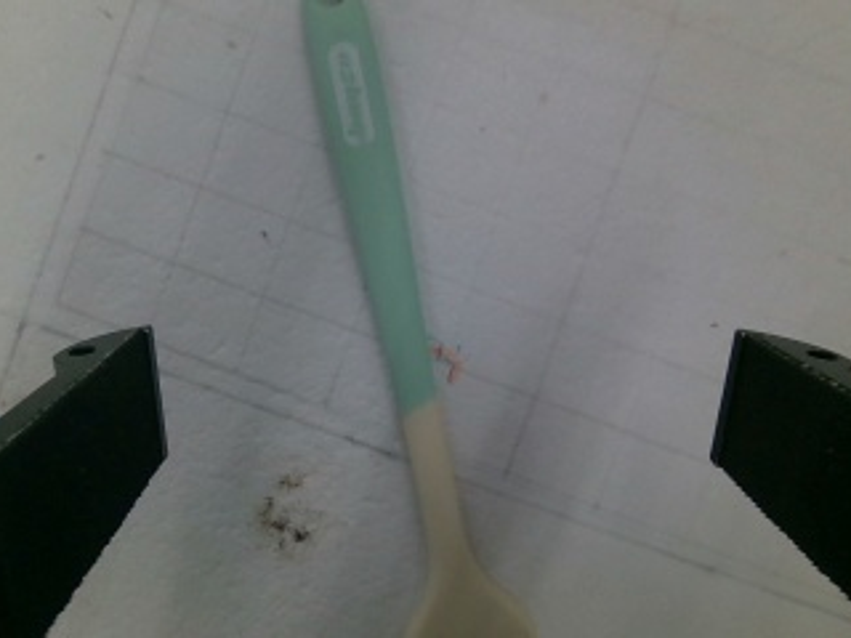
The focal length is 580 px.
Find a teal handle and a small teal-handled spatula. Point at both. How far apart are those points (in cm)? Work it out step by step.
Teal handle: at (373, 237), depth ≈ 13.7 cm
Small teal-handled spatula: at (469, 610), depth ≈ 14.1 cm
Offset in the image plane ≈ 9.4 cm
Depth offset = 14.1 − 13.7 = 0.4 cm
Distance = √(offset in the image plane² + depth offset²) = √(9.4² + 0.4²) = 9.4 cm
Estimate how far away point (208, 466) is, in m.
0.144
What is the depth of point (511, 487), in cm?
14.3
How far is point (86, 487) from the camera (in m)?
0.074
